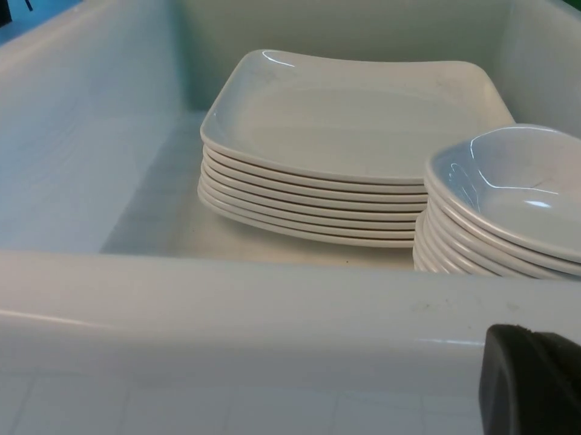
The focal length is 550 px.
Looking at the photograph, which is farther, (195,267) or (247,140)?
(247,140)

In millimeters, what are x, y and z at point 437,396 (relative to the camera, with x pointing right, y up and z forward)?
(36, -43, 131)

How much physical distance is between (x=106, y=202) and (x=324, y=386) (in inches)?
12.83

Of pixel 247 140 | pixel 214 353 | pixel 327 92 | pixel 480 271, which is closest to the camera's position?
pixel 214 353

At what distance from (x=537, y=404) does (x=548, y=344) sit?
0.044 feet

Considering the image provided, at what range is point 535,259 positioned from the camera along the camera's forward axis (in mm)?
225

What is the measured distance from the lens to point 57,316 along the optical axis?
0.440ft

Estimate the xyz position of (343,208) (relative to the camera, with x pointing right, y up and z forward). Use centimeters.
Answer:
(3.5, 0.6, 36.0)

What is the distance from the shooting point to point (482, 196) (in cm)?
30.1

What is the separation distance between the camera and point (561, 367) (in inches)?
3.20

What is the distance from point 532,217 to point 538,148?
4.9 centimetres

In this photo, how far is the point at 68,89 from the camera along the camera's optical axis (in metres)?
0.36

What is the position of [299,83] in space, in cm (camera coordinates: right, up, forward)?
(0.9, 12.8, 52.4)

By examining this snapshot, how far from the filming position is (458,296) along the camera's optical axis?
0.14 metres

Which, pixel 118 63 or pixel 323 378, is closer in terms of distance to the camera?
pixel 323 378

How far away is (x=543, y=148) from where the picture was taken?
316 mm

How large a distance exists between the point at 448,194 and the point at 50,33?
0.866 feet

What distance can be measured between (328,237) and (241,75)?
0.21 m

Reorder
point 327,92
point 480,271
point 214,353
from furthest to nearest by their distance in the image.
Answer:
point 327,92
point 480,271
point 214,353

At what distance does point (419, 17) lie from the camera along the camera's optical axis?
0.55 m

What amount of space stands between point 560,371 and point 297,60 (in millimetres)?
493

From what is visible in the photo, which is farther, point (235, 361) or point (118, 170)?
point (118, 170)

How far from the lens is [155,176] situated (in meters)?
0.49
